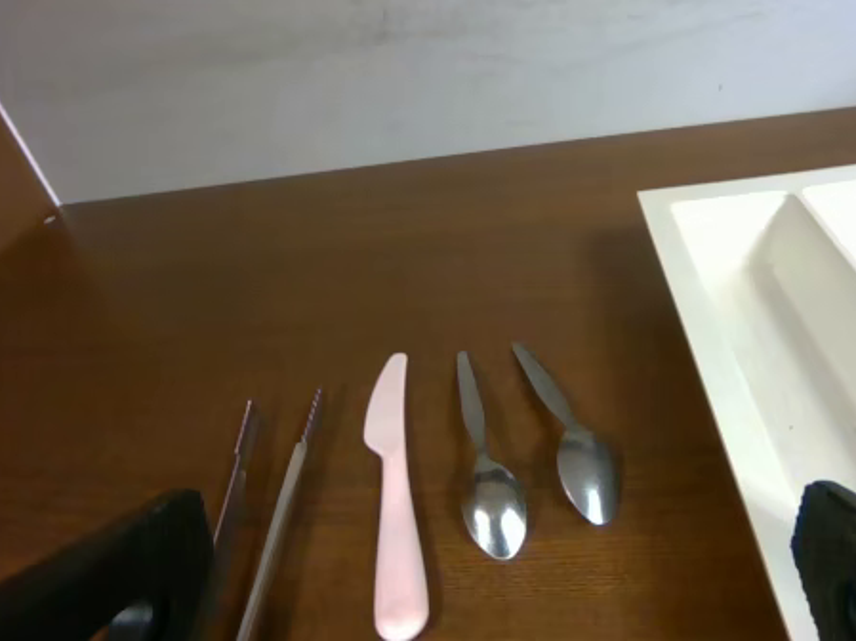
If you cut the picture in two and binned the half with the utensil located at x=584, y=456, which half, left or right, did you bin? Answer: right
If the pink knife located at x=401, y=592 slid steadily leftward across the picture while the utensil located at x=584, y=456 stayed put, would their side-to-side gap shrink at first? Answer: no
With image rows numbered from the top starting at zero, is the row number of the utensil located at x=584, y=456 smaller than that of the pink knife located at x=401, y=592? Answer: yes
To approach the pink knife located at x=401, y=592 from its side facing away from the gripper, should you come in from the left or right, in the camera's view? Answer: left
